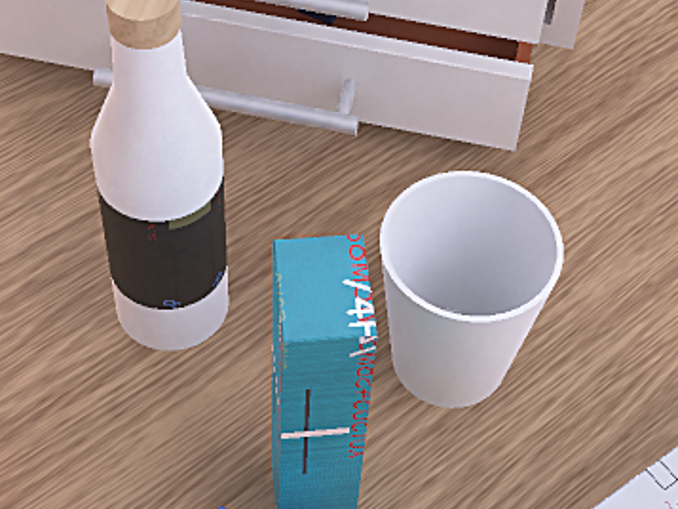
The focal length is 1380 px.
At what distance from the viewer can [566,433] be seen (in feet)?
2.350

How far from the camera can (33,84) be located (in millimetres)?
839

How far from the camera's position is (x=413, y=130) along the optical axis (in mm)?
804

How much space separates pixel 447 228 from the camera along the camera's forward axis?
70.5 centimetres

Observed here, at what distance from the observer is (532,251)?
2.249 ft

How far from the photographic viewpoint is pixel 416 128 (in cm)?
80.2

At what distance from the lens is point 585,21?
0.891 m

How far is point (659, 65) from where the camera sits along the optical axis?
2.857ft
